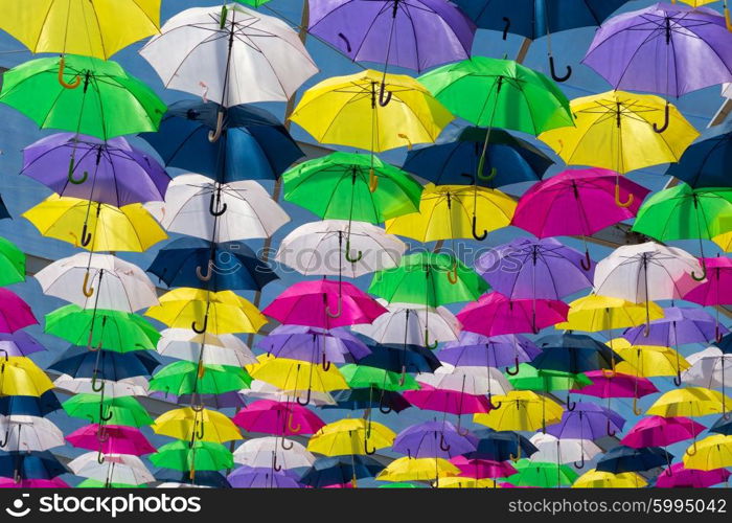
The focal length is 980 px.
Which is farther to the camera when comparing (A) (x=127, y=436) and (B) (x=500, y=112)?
(A) (x=127, y=436)

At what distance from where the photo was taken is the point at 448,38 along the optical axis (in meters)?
6.16

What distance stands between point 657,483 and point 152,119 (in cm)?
913

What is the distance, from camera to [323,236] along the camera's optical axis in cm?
873

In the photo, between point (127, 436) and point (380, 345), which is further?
point (127, 436)

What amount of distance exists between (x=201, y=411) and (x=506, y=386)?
141 inches

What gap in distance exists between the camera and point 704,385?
1066 centimetres

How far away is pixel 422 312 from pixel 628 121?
329cm

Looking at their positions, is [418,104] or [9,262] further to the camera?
[9,262]

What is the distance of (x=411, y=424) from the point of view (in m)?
16.4

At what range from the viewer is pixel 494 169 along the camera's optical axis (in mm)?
6883

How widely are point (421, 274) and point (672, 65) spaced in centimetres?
337

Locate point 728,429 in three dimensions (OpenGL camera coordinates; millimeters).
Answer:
(4150, -1922, -11273)

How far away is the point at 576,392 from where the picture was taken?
1086 cm

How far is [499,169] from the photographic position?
7559mm

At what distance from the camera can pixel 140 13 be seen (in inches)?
228

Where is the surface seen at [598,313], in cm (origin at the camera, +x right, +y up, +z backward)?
(223, -50, -941)

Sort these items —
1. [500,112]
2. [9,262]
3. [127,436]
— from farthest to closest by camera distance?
[127,436]
[9,262]
[500,112]

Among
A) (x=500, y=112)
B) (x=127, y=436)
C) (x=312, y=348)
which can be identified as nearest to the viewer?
(x=500, y=112)

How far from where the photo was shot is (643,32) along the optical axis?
6.48 meters

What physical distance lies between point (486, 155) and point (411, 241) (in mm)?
5378

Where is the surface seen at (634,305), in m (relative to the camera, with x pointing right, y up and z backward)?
(2.58, -0.43, -9.47)

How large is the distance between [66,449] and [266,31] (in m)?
12.0
